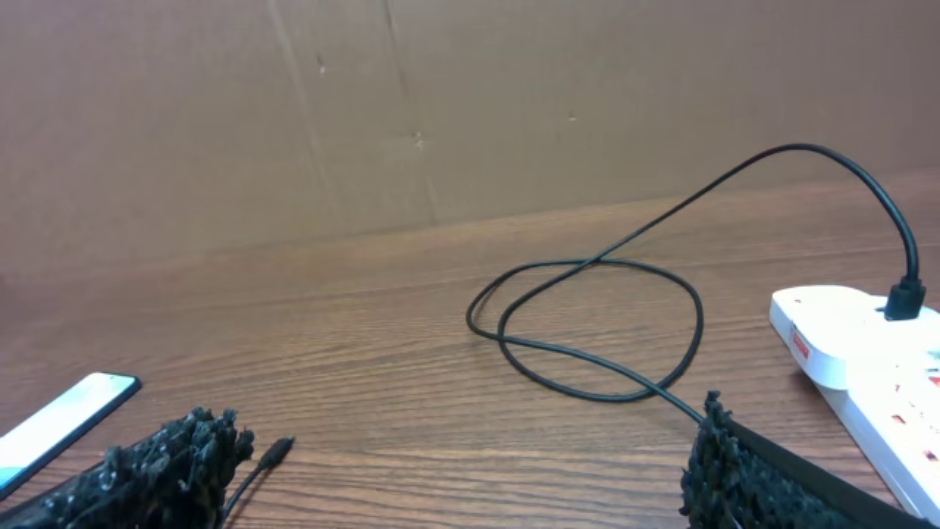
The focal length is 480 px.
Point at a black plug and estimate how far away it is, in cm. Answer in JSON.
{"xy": [905, 299], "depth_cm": 26.7}
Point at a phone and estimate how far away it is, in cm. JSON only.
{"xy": [69, 416], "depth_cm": 41.7}
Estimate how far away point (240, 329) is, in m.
0.510
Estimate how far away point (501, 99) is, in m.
0.567
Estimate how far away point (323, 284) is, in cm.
56.6
